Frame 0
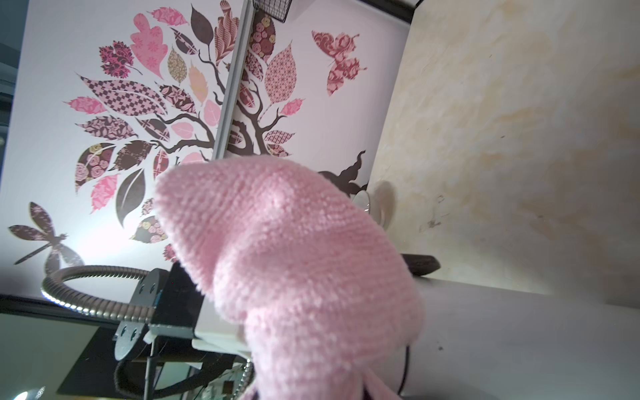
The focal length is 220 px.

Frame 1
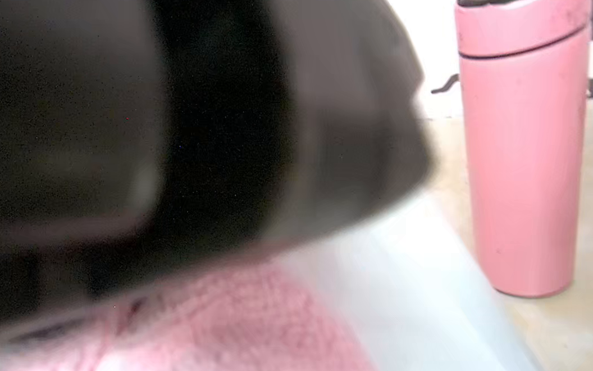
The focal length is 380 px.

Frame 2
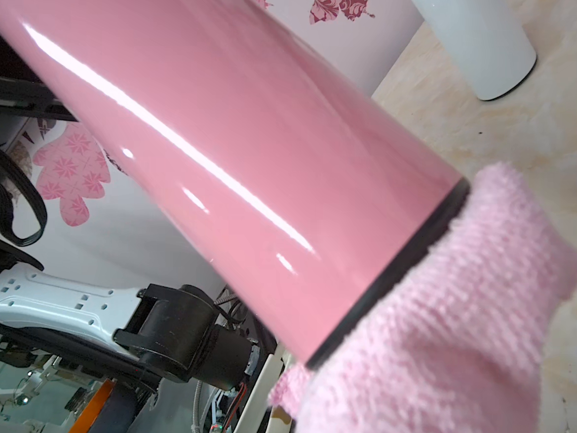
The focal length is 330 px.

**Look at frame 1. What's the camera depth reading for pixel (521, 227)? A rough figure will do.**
32 cm.

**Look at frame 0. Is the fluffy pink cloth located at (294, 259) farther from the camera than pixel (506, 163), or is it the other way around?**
Pixel (506, 163).

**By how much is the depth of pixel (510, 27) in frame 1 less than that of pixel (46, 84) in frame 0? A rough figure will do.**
30 cm.

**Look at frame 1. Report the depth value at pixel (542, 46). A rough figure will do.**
25 cm.

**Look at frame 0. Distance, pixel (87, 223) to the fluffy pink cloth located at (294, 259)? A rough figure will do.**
81 cm.

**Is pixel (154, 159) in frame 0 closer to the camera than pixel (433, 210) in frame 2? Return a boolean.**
False

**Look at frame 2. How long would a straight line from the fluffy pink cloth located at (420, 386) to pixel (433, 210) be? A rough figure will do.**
3 cm.

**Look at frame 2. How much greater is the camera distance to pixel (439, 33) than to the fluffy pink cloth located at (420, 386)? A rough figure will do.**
28 cm.

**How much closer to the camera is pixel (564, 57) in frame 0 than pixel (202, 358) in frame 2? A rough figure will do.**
13 cm.

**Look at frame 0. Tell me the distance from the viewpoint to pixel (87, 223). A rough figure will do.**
60 cm.

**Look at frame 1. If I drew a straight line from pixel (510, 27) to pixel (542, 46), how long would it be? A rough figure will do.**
2 cm.

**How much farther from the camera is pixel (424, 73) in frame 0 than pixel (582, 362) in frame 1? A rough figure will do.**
22 cm.

